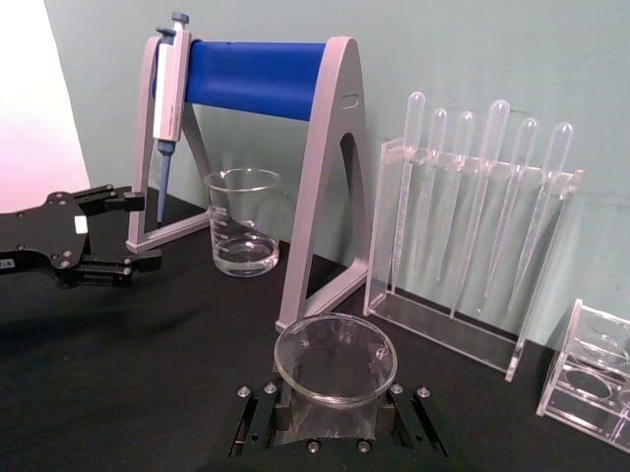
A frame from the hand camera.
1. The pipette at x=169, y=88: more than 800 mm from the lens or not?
no
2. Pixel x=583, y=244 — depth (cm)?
33.4 cm.
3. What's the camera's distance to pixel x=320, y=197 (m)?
Approximately 0.347 m.
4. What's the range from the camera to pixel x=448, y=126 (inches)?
Pixel x=448, y=126 sits about 12.7 in away.
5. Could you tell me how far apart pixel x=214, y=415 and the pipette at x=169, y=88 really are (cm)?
Roughly 33.6 cm in a straight line.
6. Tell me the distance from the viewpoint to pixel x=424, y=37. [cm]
35.9 cm from the camera.
